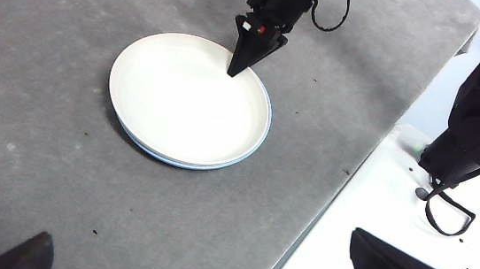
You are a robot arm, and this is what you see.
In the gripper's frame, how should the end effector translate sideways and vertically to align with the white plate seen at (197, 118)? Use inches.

To line the gripper up with the white plate seen at (197, 118) in its own frame, it should move 0.3 inches to the left and 2.9 inches down.

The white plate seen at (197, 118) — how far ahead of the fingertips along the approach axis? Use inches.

The forward offset of the white plate from the gripper's fingertips along the tool axis is 15.0 inches.

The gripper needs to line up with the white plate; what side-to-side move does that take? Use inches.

The left/right displacement of the white plate relative to the tool tip is 0.3 inches to the left.

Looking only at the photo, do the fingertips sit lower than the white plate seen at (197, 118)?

Yes.

